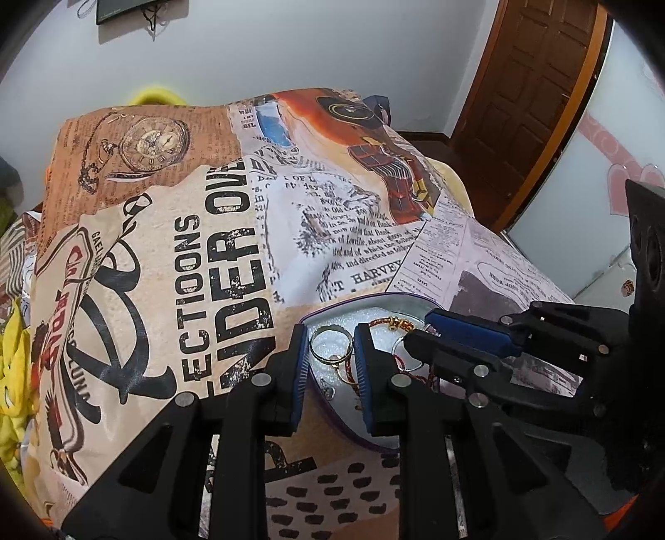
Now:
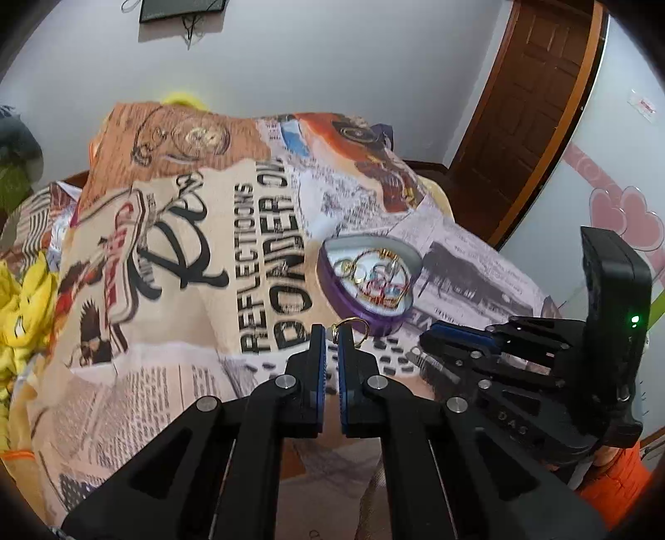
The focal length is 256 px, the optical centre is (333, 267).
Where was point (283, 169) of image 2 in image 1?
[244, 180]
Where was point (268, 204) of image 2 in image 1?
[221, 245]
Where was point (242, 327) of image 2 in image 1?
hidden
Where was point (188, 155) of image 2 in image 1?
[139, 170]
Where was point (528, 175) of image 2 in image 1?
[535, 144]
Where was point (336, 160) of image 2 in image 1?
[324, 147]
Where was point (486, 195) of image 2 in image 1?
[492, 165]
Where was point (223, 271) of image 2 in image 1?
[168, 369]
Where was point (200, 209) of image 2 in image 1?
[131, 268]
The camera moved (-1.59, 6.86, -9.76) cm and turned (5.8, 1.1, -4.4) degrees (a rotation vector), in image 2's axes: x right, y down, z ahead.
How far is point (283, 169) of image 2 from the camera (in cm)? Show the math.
Match in image 1: (244, 180)
Lens distortion: too large to triangulate
Depth: about 33.5 cm
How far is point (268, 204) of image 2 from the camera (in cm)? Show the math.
Match in image 1: (221, 245)
Lens distortion: too large to triangulate
Depth: about 28.5 cm
